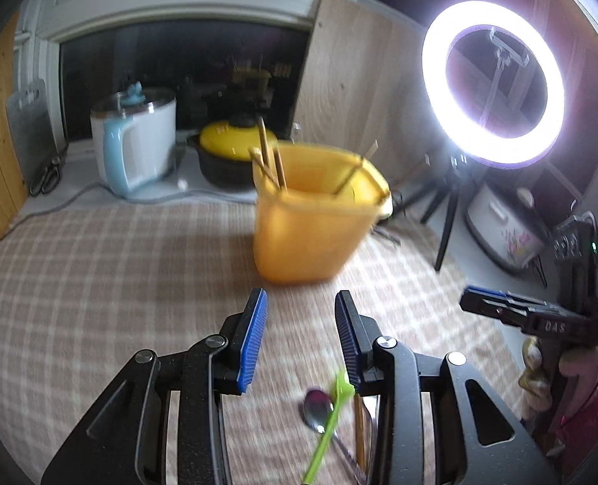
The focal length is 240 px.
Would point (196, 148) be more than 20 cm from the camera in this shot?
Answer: Yes.
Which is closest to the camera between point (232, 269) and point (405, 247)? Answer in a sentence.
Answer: For point (232, 269) versus point (405, 247), closer to the camera is point (232, 269).
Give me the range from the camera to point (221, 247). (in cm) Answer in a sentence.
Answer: The distance from the camera to point (221, 247) comes out to 31.5 cm.
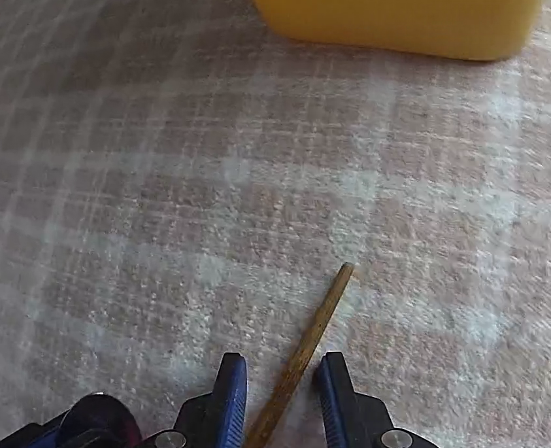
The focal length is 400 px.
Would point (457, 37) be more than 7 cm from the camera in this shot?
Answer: Yes.
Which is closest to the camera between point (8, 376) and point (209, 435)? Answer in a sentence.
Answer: For point (8, 376) versus point (209, 435), closer to the camera is point (209, 435).
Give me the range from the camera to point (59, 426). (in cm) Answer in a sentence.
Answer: The distance from the camera to point (59, 426) comes out to 11.1 cm.
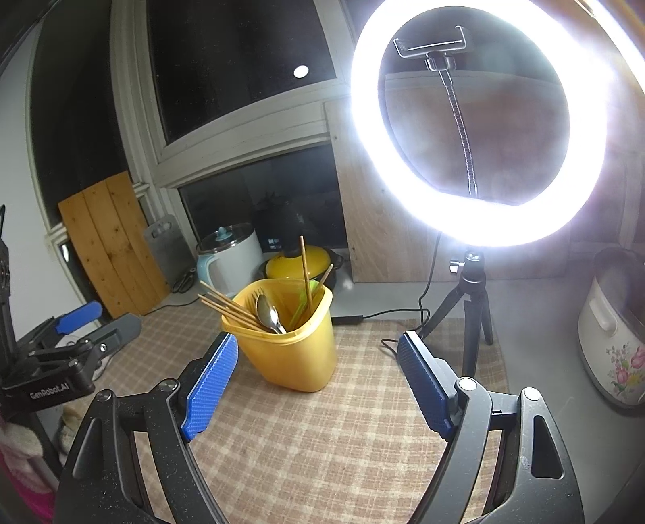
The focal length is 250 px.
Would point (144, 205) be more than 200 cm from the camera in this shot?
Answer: No.
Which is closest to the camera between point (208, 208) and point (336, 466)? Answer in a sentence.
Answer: For point (208, 208) versus point (336, 466), closer to the camera is point (336, 466).
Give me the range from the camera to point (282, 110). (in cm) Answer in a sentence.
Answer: The distance from the camera to point (282, 110) comes out to 47.0 cm.
